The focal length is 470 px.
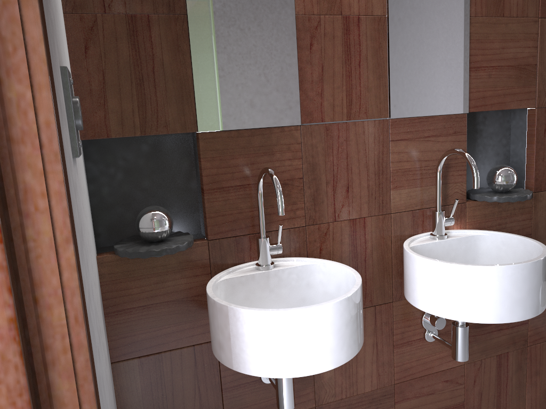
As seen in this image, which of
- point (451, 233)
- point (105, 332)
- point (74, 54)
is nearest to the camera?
point (74, 54)

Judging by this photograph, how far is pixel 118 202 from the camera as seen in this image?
1.41m

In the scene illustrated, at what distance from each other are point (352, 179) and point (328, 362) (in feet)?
2.07

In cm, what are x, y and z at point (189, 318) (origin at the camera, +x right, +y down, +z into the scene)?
(-25, 34, 142)

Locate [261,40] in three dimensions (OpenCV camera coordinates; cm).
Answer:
(-3, -47, 136)

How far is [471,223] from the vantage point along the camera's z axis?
173 cm

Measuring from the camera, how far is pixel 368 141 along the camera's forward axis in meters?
1.53

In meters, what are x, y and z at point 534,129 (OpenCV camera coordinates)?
(0.98, -0.28, 1.77)

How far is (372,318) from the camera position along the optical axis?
64.7 inches

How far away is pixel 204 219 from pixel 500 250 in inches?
39.4

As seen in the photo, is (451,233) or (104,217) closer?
(104,217)

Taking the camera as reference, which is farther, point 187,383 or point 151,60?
point 187,383

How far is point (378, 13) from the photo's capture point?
1.48 m

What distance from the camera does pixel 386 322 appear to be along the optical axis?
5.46ft

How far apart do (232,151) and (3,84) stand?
0.83m

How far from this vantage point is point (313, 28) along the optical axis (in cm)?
141

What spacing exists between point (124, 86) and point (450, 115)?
107cm

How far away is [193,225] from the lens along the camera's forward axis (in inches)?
58.9

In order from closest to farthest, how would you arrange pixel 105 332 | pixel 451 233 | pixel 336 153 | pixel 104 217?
pixel 105 332 → pixel 104 217 → pixel 336 153 → pixel 451 233

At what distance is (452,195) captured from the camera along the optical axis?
168 centimetres

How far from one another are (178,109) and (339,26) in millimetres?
555

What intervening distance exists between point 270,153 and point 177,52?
0.39 meters

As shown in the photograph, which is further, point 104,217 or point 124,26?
point 104,217
